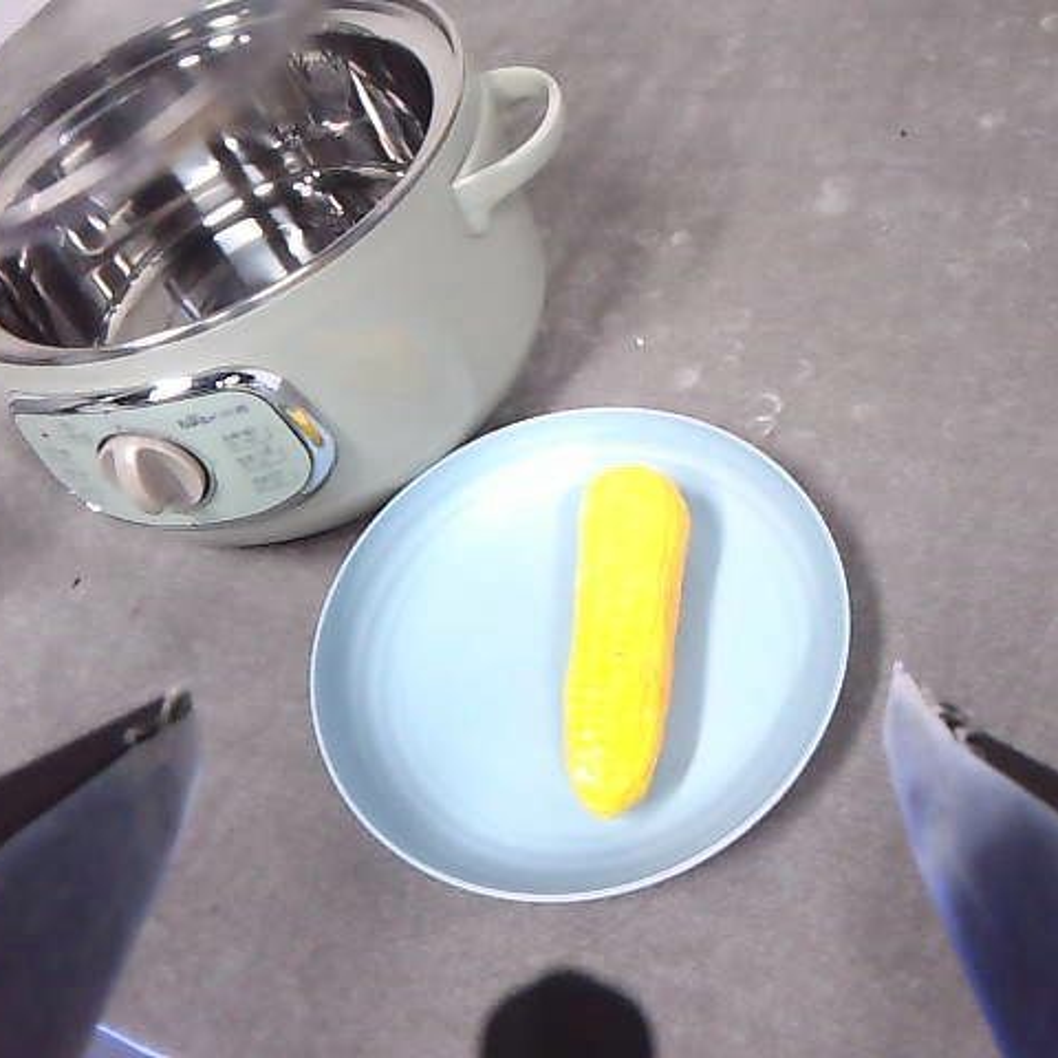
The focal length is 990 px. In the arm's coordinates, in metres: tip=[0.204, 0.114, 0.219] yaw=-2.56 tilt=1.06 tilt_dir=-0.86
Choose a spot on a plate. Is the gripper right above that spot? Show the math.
Plate: at (448, 664)
Spot straight below the gripper: (704, 1048)
Error right in the image ≈ -0.085 m
Error up in the image ≈ 0.136 m
Image right, in the arm's axes = (cos(yaw), sin(yaw)) = (cos(-2.56), sin(-2.56)) = (-0.836, -0.549)
Image up, in the arm's axes = (-sin(yaw), cos(yaw)) = (0.549, -0.836)
Move = error right × image right + error up × image up = -0.085 × (-0.836, -0.549) + 0.136 × (0.549, -0.836) = (0.146, -0.067) m
New position = tip + move = (0.204, 0.114) + (0.146, -0.067) = (0.350, 0.047) m
Distance to move = √(0.146² + (-0.067)²) = 0.161 m
Lined up (within 0.02 m)? 0.161 ≥ 0.02, so no
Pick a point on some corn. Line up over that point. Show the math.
Corn: at (627, 635)
Spot straight below the gripper: (704, 1048)
Error right in the image ≈ -0.010 m
Error up in the image ≈ 0.118 m
Image right, in the arm's axes = (cos(yaw), sin(yaw)) = (cos(-2.56), sin(-2.56)) = (-0.836, -0.549)
Image up, in the arm's axes = (-sin(yaw), cos(yaw)) = (0.549, -0.836)
Move = error right × image right + error up × image up = -0.010 × (-0.836, -0.549) + 0.118 × (0.549, -0.836) = (0.073, -0.093) m
New position = tip + move = (0.204, 0.114) + (0.073, -0.093) = (0.277, 0.021) m
Distance to move = √(0.073² + (-0.093)²) = 0.118 m
Lined up to begin with (within 0.02 m)? 0.118 ≥ 0.02, so no
